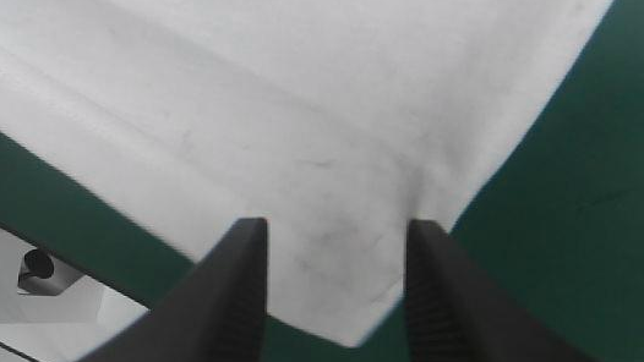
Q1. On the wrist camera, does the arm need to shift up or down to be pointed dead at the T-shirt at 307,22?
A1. up

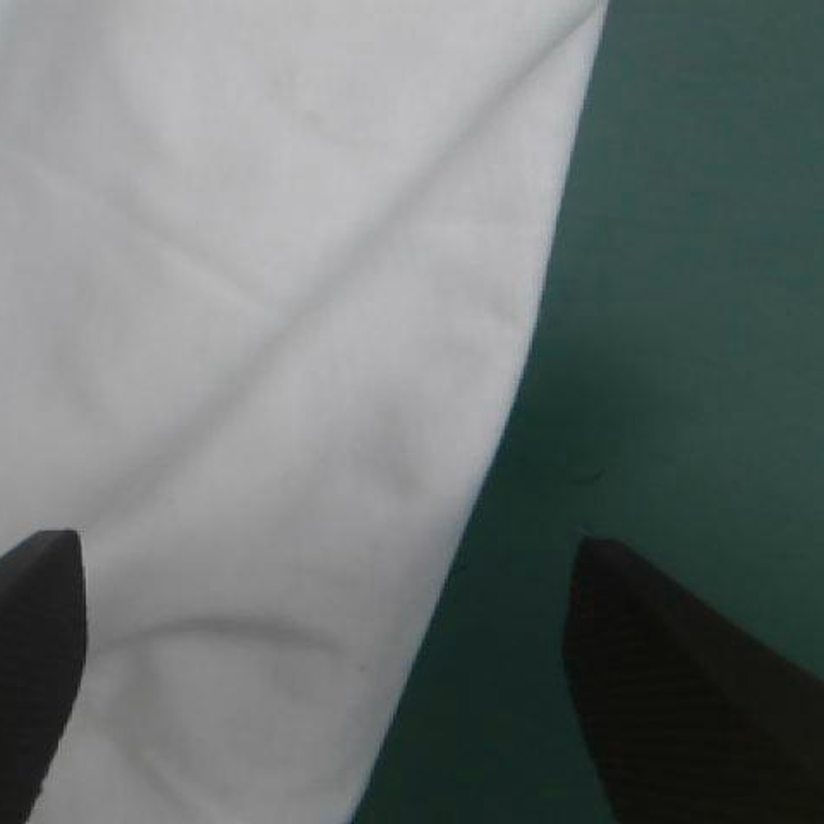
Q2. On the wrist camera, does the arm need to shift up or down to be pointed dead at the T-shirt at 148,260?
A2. up

